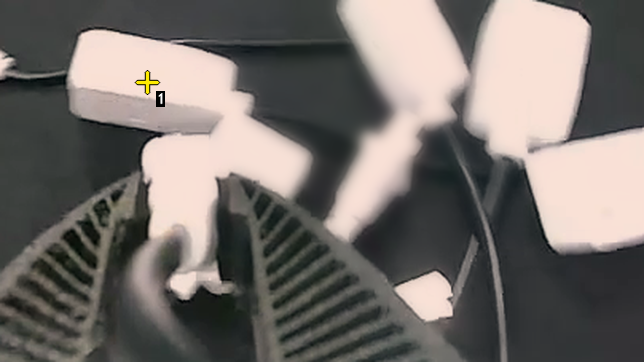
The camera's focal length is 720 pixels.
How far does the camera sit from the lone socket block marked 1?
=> approximately 0.222 m
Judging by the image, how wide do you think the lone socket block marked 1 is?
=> approximately 0.029 m
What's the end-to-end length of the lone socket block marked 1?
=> approximately 0.059 m
